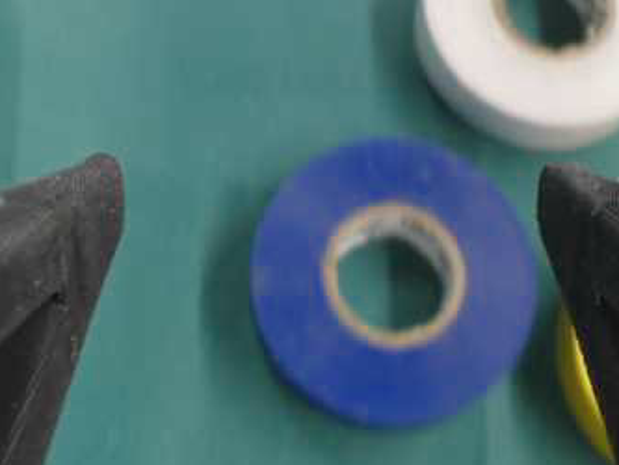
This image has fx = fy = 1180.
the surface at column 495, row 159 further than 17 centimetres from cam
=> Yes
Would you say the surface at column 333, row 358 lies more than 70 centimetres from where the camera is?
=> No
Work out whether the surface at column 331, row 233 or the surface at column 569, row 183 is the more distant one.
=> surface at column 331, row 233
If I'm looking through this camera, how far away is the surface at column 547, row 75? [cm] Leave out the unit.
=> 33
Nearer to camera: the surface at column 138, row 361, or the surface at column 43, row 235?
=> surface at column 43, row 235
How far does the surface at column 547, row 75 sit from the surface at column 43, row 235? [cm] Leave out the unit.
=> 22
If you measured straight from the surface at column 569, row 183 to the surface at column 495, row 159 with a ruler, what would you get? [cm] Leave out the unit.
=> 19
